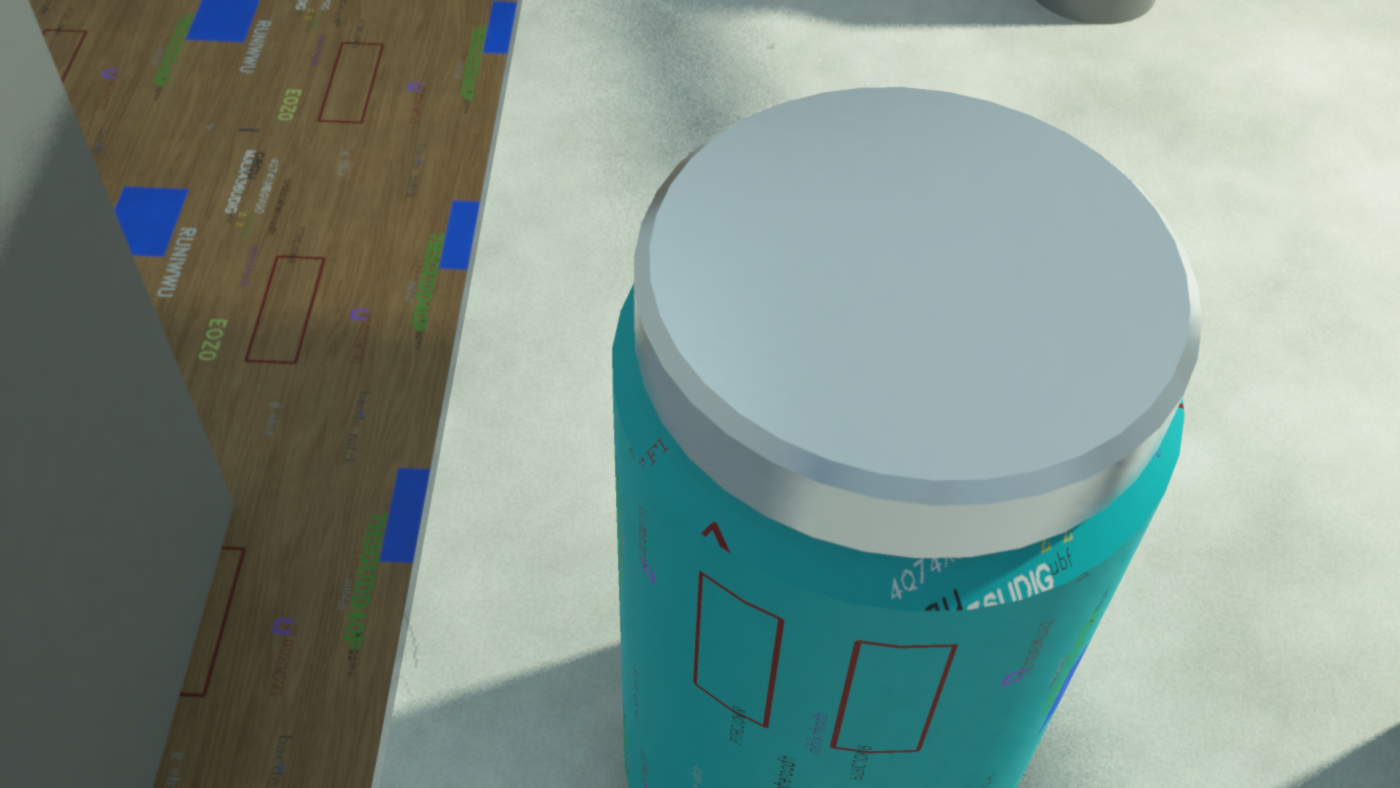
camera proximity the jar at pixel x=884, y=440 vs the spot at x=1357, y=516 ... the jar at pixel x=884, y=440
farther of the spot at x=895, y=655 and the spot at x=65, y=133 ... the spot at x=65, y=133
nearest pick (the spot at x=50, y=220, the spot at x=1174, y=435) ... the spot at x=1174, y=435
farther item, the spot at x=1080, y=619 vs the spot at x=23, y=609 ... the spot at x=23, y=609
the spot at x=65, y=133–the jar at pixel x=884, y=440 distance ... 30.9 in
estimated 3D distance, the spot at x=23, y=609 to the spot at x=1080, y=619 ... 29.6 in
